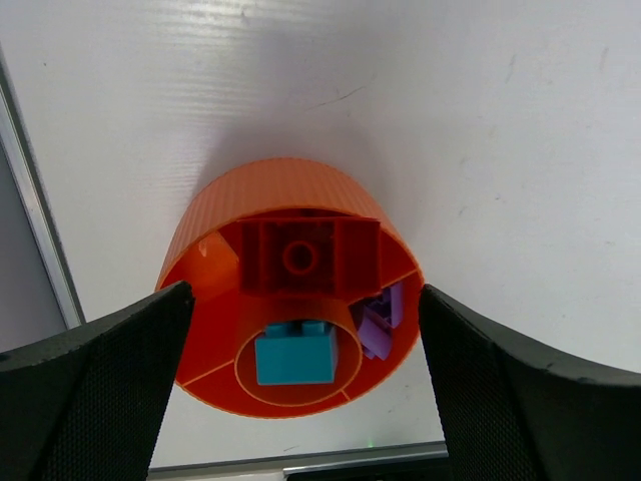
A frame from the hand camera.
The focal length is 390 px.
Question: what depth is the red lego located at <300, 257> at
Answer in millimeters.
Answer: Somewhere near 156 millimeters.

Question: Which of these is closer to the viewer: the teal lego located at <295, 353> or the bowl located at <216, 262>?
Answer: It's the teal lego.

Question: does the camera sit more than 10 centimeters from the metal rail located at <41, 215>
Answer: yes

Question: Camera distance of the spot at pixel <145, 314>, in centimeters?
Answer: 11.1 centimeters or so.

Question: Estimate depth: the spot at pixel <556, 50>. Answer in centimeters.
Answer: The spot at pixel <556, 50> sits about 24.9 centimeters away.

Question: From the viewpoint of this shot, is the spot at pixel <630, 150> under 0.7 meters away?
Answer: yes

